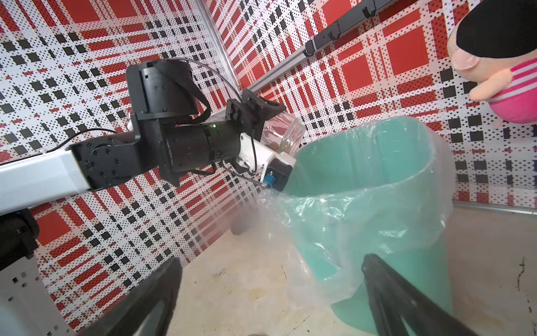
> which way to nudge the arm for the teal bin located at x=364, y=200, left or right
Right
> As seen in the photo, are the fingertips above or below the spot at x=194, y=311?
Above
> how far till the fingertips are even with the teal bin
Approx. 83 mm
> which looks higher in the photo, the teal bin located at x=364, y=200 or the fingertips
The teal bin located at x=364, y=200
